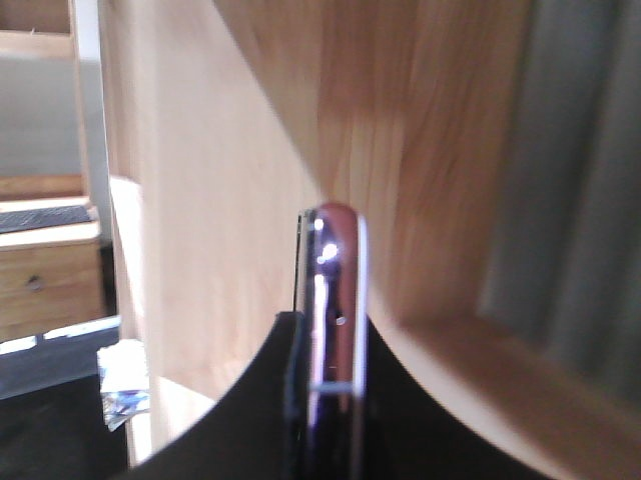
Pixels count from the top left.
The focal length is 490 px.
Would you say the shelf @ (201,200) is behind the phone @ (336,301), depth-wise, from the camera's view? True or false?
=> true
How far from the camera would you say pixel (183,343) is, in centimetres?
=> 32.6 cm
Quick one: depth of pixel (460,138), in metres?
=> 0.394 m
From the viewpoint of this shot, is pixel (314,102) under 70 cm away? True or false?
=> true
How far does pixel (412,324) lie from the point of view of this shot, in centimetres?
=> 41.3 cm
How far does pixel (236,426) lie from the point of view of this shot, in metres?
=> 0.071 m
